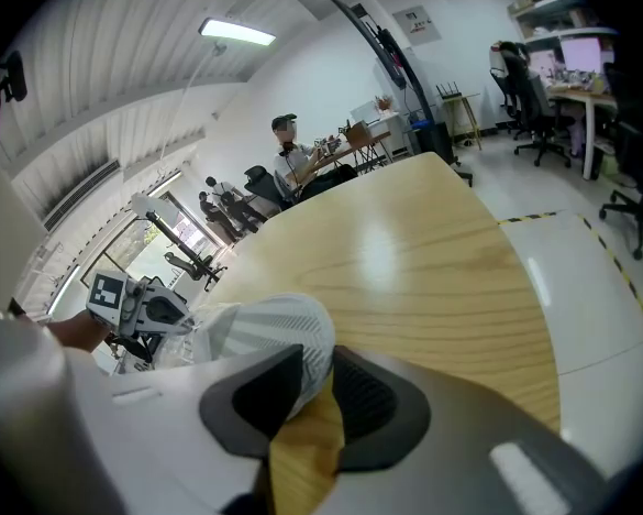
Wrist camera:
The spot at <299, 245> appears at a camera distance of 32cm.
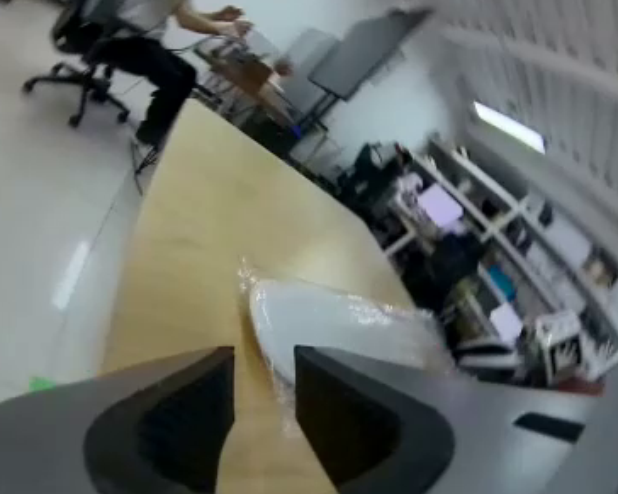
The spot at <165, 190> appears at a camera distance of 21cm.
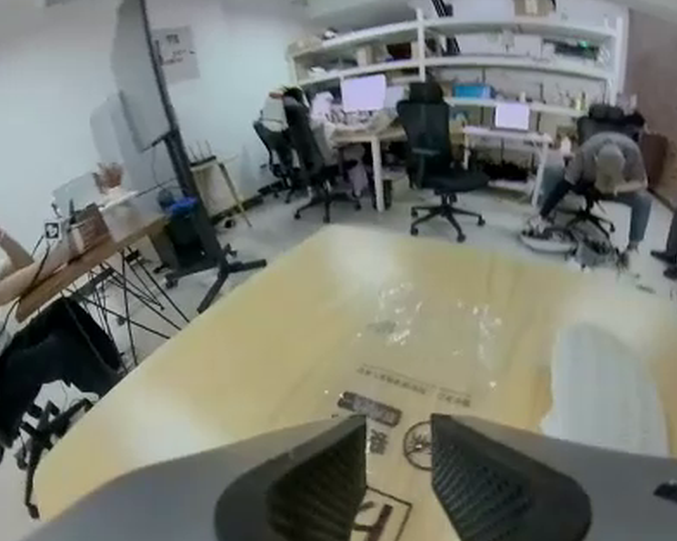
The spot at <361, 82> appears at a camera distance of 262cm.
